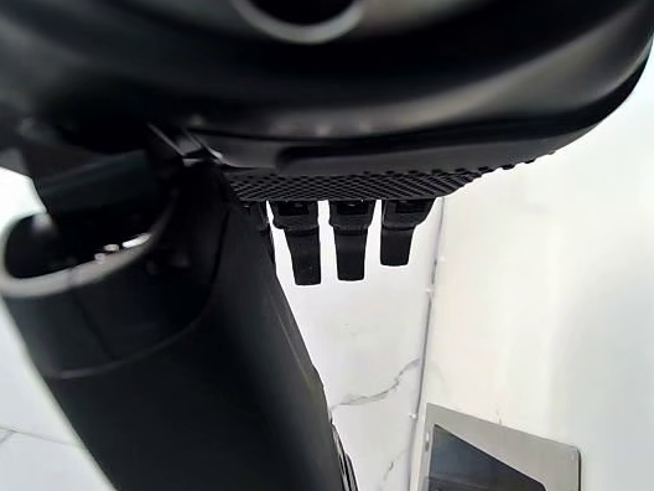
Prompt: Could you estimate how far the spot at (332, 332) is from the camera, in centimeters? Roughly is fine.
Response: It's 54cm away.

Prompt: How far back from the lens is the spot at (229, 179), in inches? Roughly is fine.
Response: Somewhere near 3in.

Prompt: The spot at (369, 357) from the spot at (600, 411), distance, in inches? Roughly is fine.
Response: Roughly 13in.

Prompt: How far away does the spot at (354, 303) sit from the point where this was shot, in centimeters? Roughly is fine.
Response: About 54cm from the camera.

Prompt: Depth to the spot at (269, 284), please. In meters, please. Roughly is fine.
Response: It's roughly 0.07m from the lens.

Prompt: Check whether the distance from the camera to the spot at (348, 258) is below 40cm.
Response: yes

